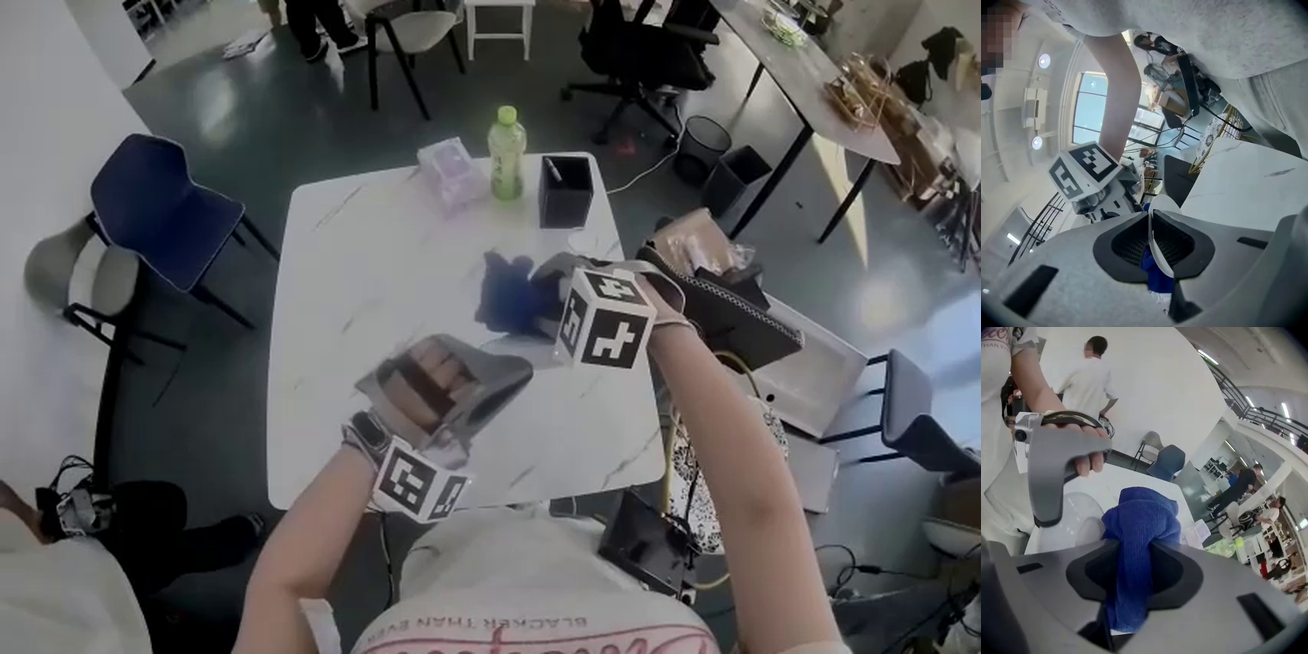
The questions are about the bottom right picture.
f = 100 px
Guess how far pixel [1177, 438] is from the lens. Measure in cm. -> Approximately 175.4 centimeters.
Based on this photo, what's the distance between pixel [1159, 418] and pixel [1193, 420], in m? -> 0.653 meters or so.
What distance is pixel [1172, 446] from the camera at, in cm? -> Looks like 139.0 centimeters.
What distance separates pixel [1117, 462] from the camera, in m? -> Approximately 1.855 meters.
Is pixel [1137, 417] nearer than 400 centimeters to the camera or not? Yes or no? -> yes
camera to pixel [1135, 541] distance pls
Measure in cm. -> 8.3 centimeters or so.
